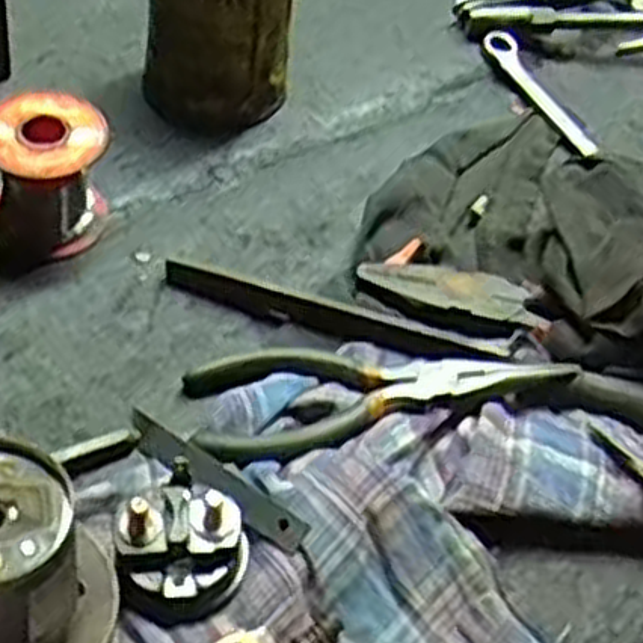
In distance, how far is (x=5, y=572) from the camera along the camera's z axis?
0.315 m

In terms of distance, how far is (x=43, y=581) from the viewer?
32.1 cm

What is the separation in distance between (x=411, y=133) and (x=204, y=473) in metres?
0.251

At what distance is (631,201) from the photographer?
49.7 cm

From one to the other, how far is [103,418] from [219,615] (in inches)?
3.84

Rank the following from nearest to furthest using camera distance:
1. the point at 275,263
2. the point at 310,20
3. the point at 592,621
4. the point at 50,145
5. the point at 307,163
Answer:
the point at 592,621 < the point at 50,145 < the point at 275,263 < the point at 307,163 < the point at 310,20

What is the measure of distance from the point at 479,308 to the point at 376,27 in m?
0.239

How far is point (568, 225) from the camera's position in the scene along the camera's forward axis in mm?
499

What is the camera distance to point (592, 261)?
47.7 cm

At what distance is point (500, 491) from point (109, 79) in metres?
0.319

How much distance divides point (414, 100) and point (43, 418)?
0.285 meters

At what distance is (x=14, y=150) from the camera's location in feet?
1.503

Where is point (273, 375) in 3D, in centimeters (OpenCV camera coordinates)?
(-1.9, 2.1, 45.0)

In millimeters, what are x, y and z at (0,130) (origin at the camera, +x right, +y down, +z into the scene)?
(-136, -81, 463)

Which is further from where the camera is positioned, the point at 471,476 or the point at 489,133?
the point at 489,133

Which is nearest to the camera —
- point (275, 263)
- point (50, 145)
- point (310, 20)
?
point (50, 145)

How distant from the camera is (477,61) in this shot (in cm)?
64.6

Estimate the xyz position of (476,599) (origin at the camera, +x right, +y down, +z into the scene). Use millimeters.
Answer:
(54, 97, 399)

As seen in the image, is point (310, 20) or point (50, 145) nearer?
point (50, 145)

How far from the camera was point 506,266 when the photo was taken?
1.720 feet

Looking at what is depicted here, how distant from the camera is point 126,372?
0.459 metres

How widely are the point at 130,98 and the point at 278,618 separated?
30.4 centimetres

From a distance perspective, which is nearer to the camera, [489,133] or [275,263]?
[275,263]
